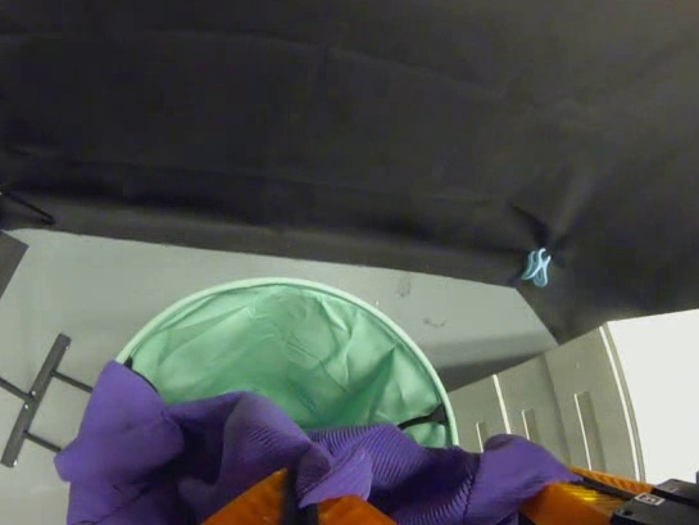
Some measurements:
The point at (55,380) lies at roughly 598 mm from the camera.
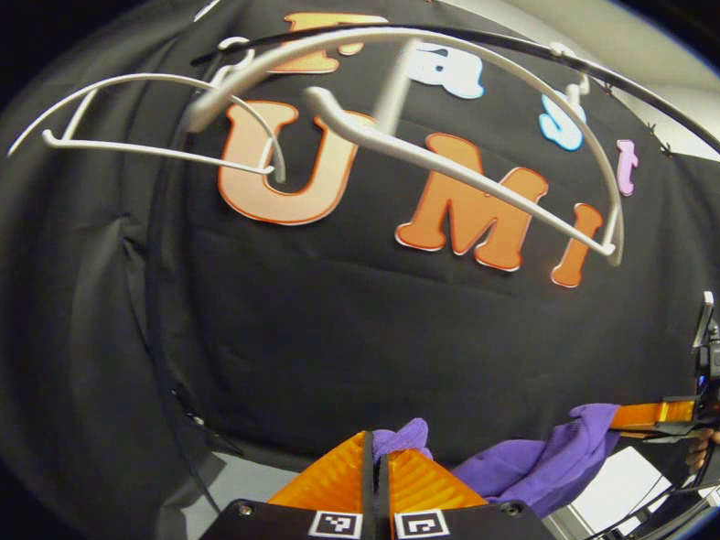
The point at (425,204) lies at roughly 621 mm from the camera.
